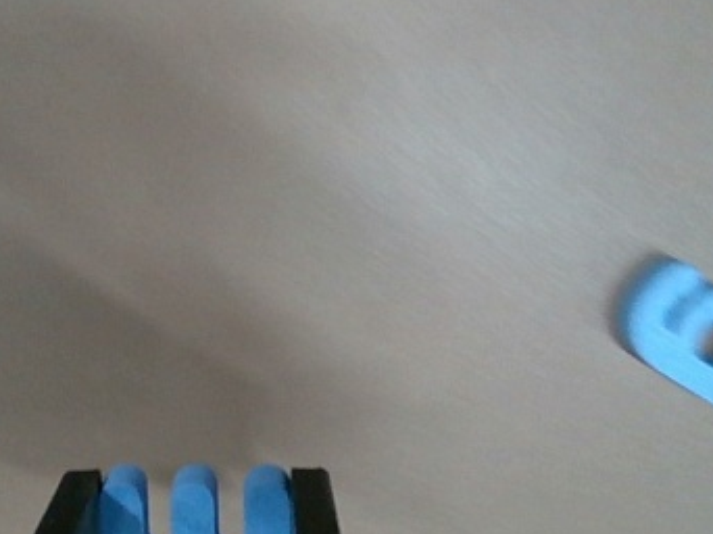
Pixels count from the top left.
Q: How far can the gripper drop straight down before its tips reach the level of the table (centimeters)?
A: 1.8cm
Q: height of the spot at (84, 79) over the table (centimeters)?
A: 0.0cm
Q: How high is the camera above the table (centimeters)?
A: 16.9cm
